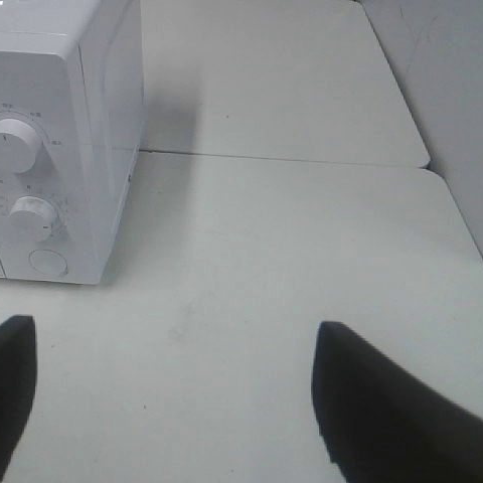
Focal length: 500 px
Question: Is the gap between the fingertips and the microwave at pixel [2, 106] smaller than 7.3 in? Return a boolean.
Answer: false

